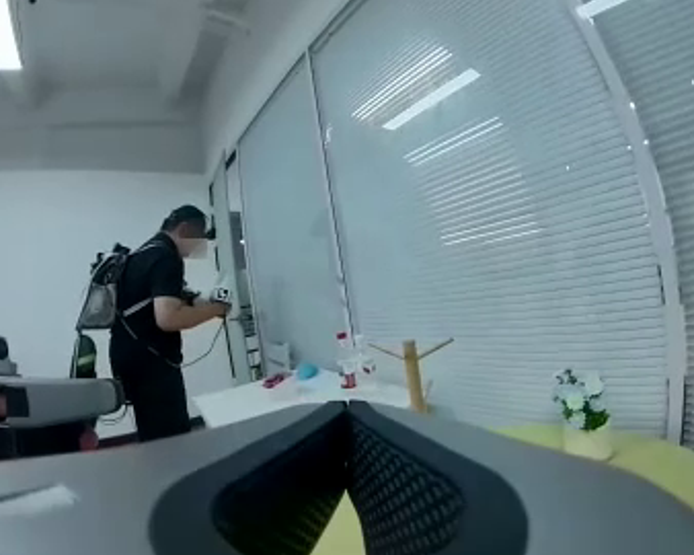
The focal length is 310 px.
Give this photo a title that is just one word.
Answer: Workspace
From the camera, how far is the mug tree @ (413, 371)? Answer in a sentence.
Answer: The mug tree @ (413, 371) sits about 19.0 inches away.
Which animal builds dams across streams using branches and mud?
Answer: The beaver
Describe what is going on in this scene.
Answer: A person in dark clothes and a cap, wearing a backpack, stands on the left holding a device with a cable running from it. A white table beside a long glass partition with blinds holds a few small items, including a bottle with a red cap and a wooden stand. Part of a grey and black gripper fills the bottom of the view.
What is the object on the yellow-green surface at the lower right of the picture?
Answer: It is a small pot of pale flowers with green leaves.
